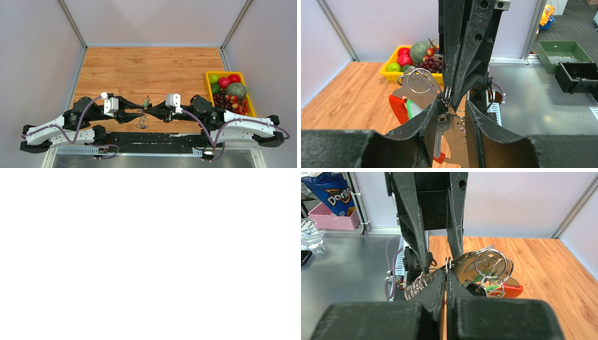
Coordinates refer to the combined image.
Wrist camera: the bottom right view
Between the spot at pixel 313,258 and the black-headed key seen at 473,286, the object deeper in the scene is the spot at pixel 313,258.
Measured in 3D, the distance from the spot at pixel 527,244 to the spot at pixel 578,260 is twenty-four centimetres.
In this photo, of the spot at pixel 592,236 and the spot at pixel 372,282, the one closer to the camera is the spot at pixel 372,282.
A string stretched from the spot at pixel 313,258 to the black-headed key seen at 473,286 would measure seventy centimetres.
